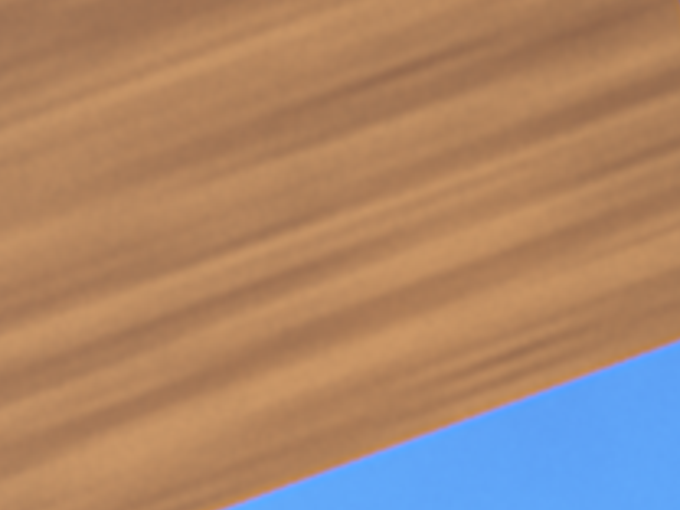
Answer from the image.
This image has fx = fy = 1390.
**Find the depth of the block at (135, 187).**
~5.2 in

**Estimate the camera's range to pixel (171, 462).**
~5.5 in

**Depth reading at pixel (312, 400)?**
~5.5 in

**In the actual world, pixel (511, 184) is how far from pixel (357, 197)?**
~0.6 in

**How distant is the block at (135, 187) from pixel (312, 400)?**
~1.1 in

